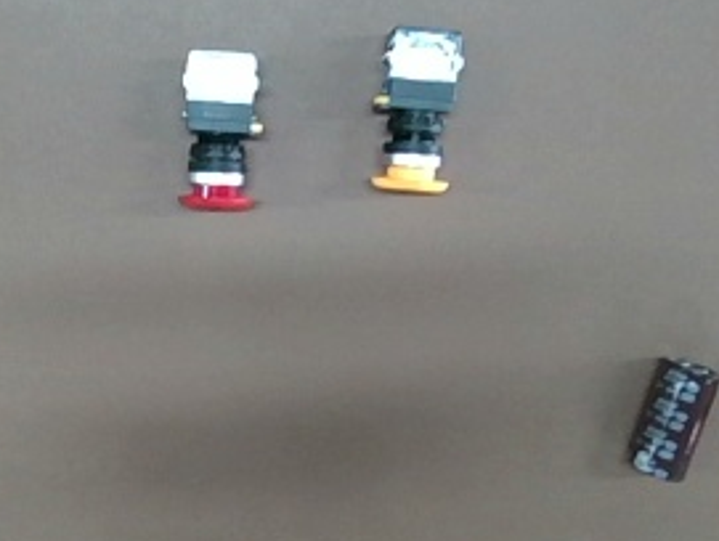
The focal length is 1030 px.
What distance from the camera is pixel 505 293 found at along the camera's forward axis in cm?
56.3

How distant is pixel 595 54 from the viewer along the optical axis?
54.5cm

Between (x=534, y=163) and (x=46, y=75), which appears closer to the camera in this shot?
(x=46, y=75)

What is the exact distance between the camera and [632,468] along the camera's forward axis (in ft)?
1.926

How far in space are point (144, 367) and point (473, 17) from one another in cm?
25.3

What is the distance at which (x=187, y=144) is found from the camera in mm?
532

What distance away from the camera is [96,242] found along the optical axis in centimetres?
53.6

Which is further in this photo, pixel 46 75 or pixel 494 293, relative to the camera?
pixel 494 293

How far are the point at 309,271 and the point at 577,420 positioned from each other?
0.171m

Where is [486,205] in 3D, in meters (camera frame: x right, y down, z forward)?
(0.066, -0.034, 0.553)

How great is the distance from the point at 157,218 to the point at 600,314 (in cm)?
24.4

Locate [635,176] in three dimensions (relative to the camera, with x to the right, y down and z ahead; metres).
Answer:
(0.144, -0.050, 0.558)

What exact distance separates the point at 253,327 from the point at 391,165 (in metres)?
0.115

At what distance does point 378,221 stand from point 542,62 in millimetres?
118

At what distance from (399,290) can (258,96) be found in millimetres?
127

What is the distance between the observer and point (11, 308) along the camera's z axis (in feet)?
1.764

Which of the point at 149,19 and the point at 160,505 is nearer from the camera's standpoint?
the point at 149,19

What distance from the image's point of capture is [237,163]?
0.513 meters

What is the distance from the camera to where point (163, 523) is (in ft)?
1.861

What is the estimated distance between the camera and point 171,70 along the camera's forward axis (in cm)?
52.5

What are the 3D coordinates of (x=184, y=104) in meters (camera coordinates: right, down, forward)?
(-0.088, -0.083, 0.511)
